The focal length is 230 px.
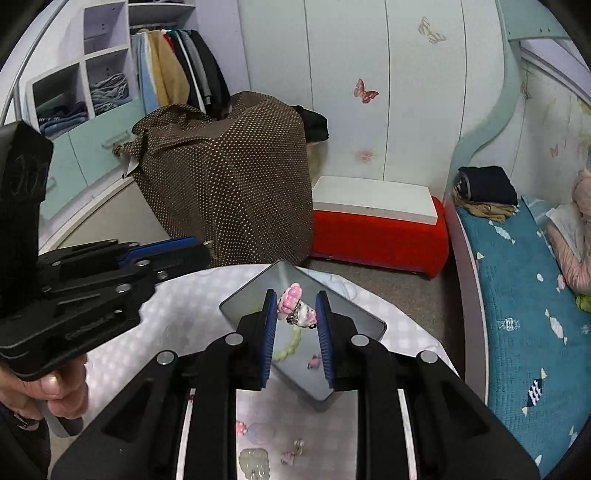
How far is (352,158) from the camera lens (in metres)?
1.177

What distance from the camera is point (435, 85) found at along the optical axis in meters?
0.744

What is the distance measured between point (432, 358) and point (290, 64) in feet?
4.201

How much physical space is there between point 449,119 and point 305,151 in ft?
2.518

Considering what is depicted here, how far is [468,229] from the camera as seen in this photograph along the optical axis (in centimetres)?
76.7

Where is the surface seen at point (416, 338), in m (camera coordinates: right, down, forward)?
(0.146, 0.117, 0.228)

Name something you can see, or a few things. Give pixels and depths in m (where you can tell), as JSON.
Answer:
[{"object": "tray", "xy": [355, 314]}, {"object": "pink charm", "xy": [297, 307], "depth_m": 0.124}]

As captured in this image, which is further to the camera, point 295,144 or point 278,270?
point 295,144

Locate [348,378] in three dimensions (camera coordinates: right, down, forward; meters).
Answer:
(0.018, 0.047, 0.066)

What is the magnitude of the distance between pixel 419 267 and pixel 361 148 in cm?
70.0

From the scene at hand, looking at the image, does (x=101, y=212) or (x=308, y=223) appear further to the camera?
(x=308, y=223)

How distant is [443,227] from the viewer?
90.5 centimetres

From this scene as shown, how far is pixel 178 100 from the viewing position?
76.6 centimetres

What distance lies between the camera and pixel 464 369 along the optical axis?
2.181ft

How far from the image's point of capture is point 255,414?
0.186m

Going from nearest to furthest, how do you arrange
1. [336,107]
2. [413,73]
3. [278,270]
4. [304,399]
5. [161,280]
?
1. [161,280]
2. [304,399]
3. [278,270]
4. [413,73]
5. [336,107]

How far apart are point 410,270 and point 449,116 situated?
33.04 inches

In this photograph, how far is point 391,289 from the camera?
109.3 centimetres
